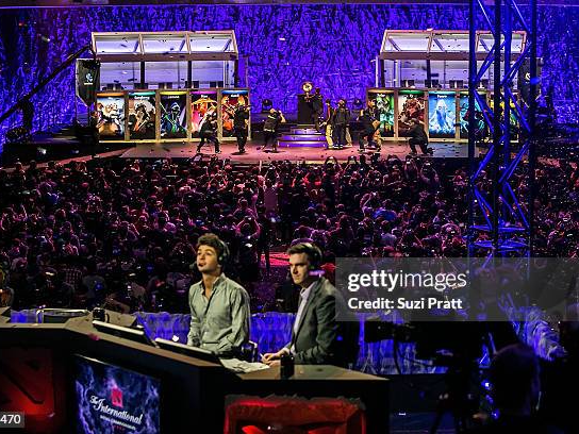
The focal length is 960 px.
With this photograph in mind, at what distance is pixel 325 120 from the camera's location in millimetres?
26531

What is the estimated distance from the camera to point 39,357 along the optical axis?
657cm

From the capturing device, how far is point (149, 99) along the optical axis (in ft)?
82.9

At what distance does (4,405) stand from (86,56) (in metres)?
23.5

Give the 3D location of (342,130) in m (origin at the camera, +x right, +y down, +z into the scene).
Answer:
(1.32, -2.18, 24.16)

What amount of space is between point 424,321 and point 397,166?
10.1m

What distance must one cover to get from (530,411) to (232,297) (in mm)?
3307

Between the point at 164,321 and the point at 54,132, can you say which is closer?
the point at 164,321

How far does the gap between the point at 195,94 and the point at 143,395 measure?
788 inches

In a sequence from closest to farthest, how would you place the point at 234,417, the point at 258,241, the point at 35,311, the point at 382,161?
the point at 234,417, the point at 35,311, the point at 258,241, the point at 382,161

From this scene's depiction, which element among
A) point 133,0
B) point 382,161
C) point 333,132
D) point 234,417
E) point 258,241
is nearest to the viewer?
point 234,417

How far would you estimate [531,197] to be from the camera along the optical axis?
31.6 feet

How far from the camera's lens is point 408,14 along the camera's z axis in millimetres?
30725

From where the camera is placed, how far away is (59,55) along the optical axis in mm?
29720

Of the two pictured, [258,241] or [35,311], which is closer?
[35,311]

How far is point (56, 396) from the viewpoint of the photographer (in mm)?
6487

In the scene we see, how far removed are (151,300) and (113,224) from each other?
3.12 m

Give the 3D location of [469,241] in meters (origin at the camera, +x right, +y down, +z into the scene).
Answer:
(1.91, 0.26, 10.19)

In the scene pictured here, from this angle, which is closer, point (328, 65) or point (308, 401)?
point (308, 401)

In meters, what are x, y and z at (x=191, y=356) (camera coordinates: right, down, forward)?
(-0.59, 0.84, 5.75)

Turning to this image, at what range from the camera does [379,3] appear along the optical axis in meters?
30.4

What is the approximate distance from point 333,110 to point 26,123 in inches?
305

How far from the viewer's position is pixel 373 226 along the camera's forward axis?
43.7 ft
